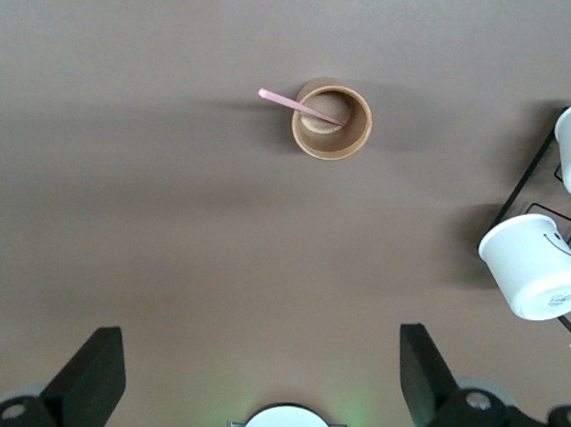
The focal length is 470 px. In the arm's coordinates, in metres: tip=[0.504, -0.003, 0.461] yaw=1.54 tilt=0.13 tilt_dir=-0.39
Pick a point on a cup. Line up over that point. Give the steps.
Cup: pixel (538, 273)
Where the gripper would land: (296, 138)
Offset right in the image ≈ 0.255 m
Offset up in the image ≈ -0.137 m
Image right, in the arm's axes = (cos(yaw), sin(yaw)) = (cos(1.54), sin(1.54)) = (0.031, 1.000)
Image up, in the arm's axes = (-sin(yaw), cos(yaw)) = (-1.000, 0.031)
Move = offset right · image right + offset up · image up = 0.255 · (0.031, 1.000) + (-0.137) · (-1.000, 0.031) = (0.145, 0.251) m
Target = tip + move = (0.504, -0.003) + (0.145, 0.251) = (0.649, 0.248) m
Length of the move = √(0.145² + 0.251²) = 0.290 m
Lined up before moving (within 0.02 m)? 0.290 ≥ 0.02, so no
